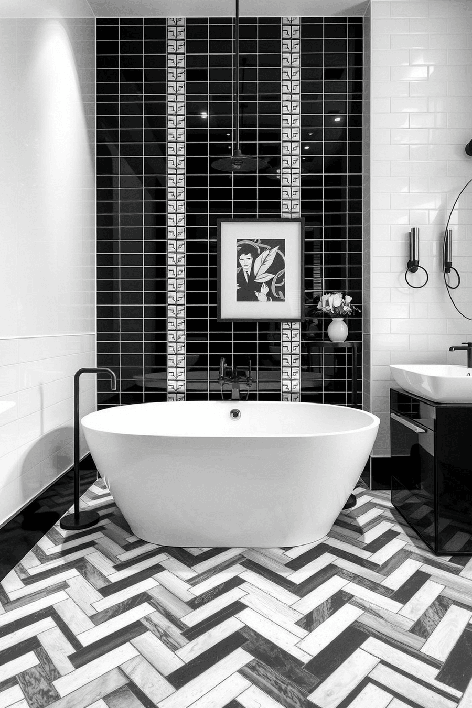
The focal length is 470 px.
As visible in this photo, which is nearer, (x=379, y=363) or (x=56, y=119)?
(x=56, y=119)

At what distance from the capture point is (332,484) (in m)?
2.17

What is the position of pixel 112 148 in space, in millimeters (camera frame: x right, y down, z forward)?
(-886, -1473, 3420)

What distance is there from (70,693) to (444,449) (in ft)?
6.01

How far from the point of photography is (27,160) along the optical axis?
2318 millimetres

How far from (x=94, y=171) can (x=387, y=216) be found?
207 centimetres

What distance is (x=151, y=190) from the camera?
3422 mm

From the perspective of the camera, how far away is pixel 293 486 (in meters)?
2.11

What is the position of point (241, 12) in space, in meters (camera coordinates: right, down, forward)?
(0.04, -2.38, 3.35)

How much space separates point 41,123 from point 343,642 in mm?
2718

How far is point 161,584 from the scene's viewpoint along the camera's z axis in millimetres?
1929

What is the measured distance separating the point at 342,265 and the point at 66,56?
7.15ft

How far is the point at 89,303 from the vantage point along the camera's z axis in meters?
3.32

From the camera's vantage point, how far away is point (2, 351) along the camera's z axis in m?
2.05

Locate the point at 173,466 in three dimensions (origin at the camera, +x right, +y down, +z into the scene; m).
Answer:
(-0.28, 0.49, 2.07)

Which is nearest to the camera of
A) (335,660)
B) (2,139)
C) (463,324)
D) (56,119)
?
(335,660)

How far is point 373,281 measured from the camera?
10.5ft

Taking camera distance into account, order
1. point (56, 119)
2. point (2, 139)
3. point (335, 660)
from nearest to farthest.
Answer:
point (335, 660), point (2, 139), point (56, 119)

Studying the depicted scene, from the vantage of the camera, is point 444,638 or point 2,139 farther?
point 2,139

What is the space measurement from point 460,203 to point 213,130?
70.1 inches

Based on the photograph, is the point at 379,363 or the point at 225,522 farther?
the point at 379,363

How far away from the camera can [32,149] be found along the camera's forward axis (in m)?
2.38

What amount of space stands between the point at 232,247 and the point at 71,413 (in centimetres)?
158
